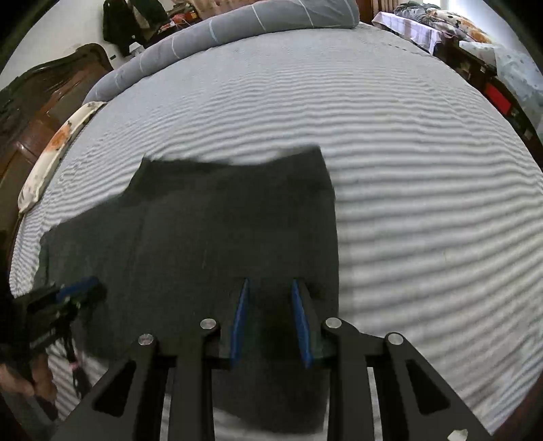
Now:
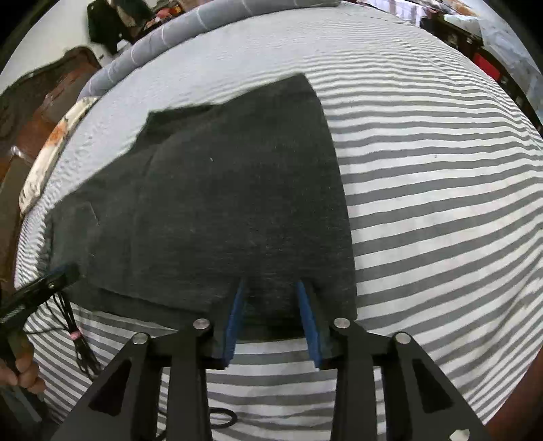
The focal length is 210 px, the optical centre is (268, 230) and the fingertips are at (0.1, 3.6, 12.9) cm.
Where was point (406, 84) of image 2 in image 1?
[428, 149]
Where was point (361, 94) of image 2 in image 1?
[379, 166]
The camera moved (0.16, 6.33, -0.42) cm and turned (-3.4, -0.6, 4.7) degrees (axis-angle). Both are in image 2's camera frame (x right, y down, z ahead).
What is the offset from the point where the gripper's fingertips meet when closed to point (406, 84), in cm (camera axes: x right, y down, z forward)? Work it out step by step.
In image 1: (428, 149)
Lens distortion: too large to triangulate
Depth by eye ≈ 15.9 cm
Right of the camera ≈ 16.1 cm
Down from the camera ≈ -17.2 cm
Offset = (right, down, depth) - fingertips = (16.1, -17.2, 15.9) - (0.1, 3.6, 12.9) = (16.0, -20.8, 3.0) cm
Would the fingertips close on that exact spot? no
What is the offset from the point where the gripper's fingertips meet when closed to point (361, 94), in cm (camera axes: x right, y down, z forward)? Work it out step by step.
In image 1: (379, 166)
Lens distortion: too large to triangulate
Depth by eye ≈ 16.5 cm
Right of the camera ≈ 9.5 cm
Down from the camera ≈ -14.0 cm
Offset = (right, down, depth) - fingertips = (9.5, -14.0, 16.5) - (0.1, 3.6, 12.9) = (9.4, -17.6, 3.6) cm
Would the fingertips close on that exact spot? no
